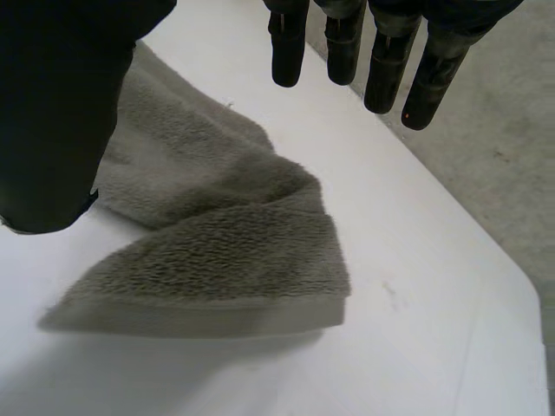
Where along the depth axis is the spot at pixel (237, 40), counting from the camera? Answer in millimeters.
526 mm.
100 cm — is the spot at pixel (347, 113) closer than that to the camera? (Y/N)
Y.
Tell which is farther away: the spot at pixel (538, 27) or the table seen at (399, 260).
The spot at pixel (538, 27).
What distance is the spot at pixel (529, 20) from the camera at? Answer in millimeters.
520 mm.
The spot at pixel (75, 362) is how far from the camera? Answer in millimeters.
178 mm.
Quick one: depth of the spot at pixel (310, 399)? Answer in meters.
0.240 m.
